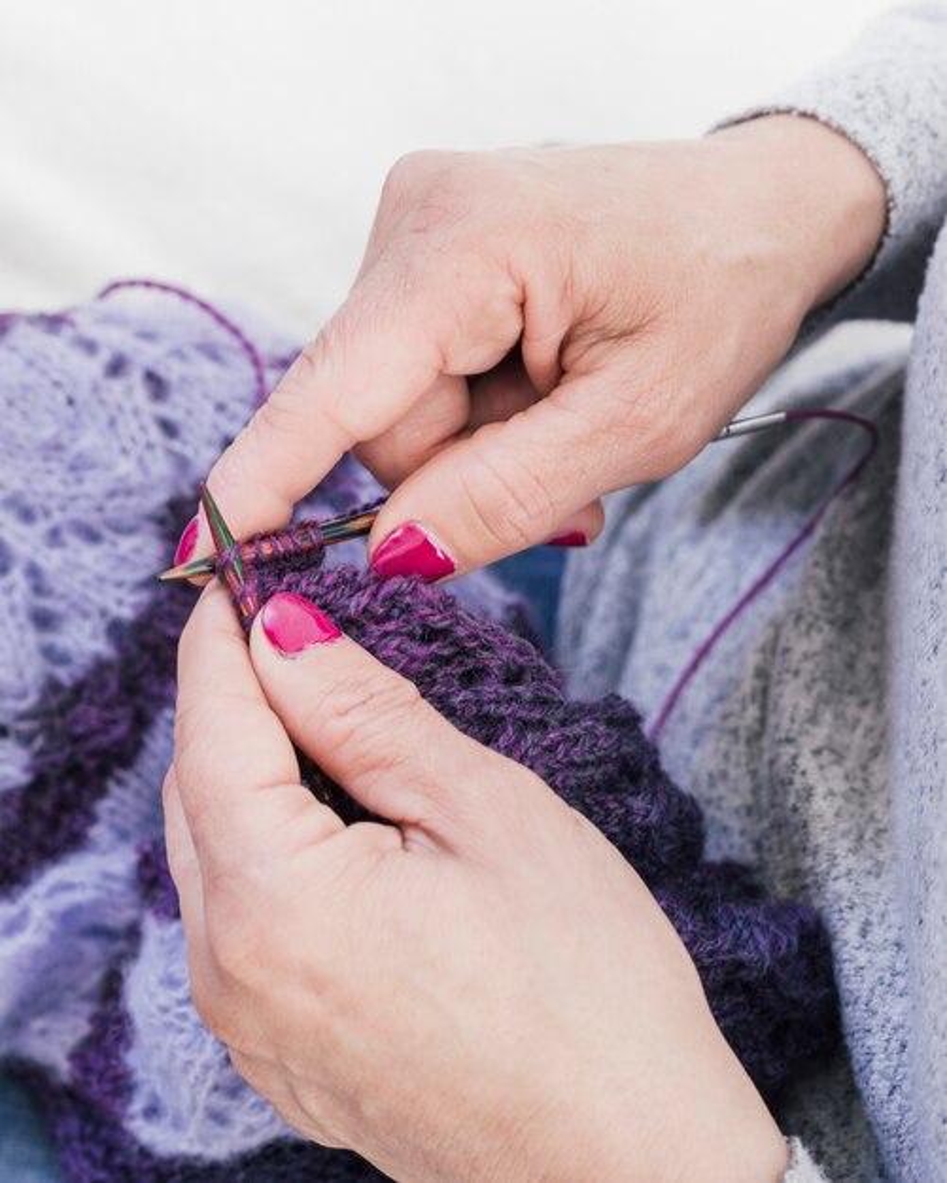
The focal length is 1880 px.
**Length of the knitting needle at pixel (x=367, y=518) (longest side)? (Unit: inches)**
Approx. 5.0 in.

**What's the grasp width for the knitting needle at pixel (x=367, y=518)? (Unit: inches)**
Approx. 0.2 in.

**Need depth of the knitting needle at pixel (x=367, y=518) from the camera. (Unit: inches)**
Approx. 14.9 in.

